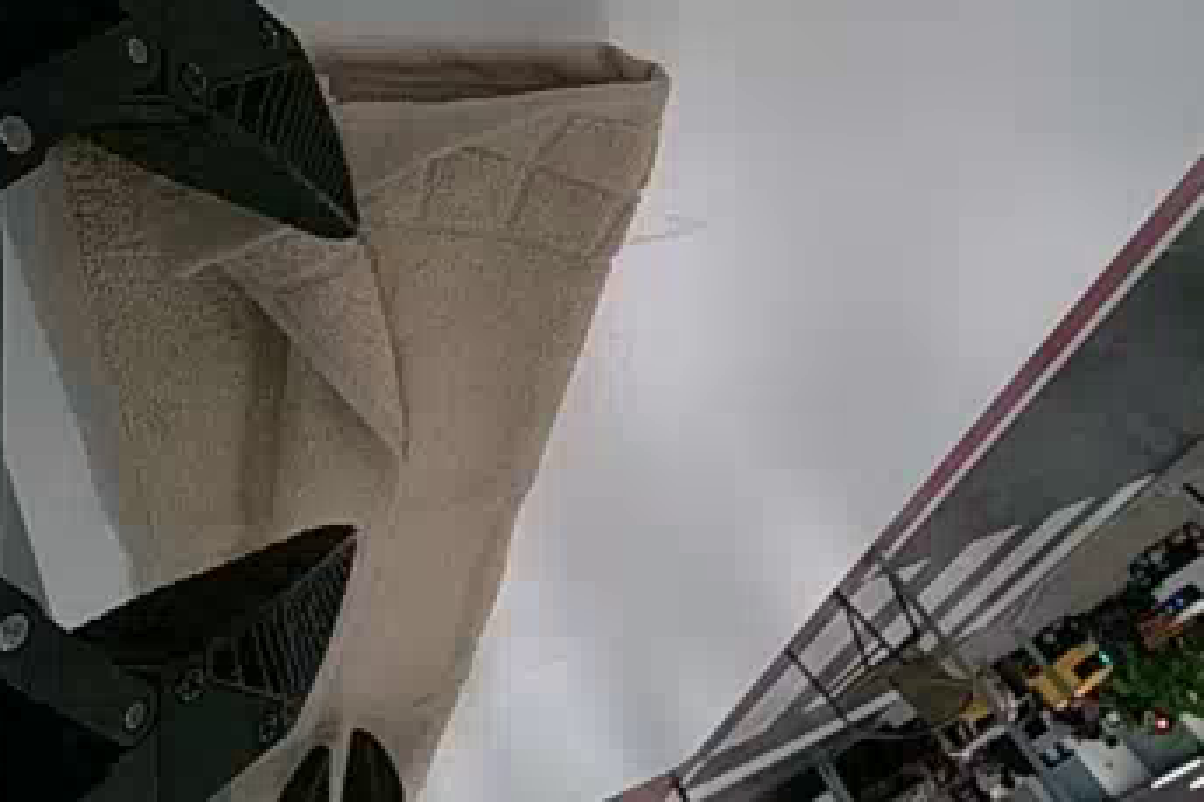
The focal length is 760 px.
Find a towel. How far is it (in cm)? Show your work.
Position in the image: (313, 379)
Opposite edges: (30, 281), (537, 465)
Size in the image = √((537 − 30)² + (465 − 281)²) = 539 px
Physical size ≈ 19.5 cm
Depth = focal length × physical size / size in the image = 760 × 19.5 / 539 = 27.5 cm
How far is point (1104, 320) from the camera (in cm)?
299.6
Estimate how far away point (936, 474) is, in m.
3.339
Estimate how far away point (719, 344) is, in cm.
39.0
